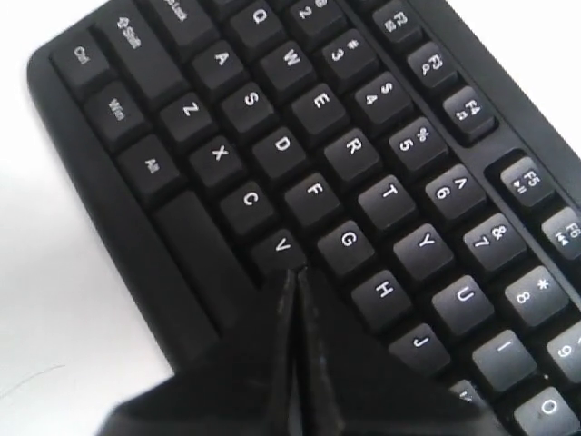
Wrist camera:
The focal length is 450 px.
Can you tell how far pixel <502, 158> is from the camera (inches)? 5.6 in
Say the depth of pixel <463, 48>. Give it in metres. 0.150 m
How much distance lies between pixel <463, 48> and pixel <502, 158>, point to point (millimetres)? 39 mm
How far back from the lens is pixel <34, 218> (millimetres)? 174 mm
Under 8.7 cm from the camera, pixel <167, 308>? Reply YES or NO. NO
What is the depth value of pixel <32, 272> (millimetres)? 171 mm
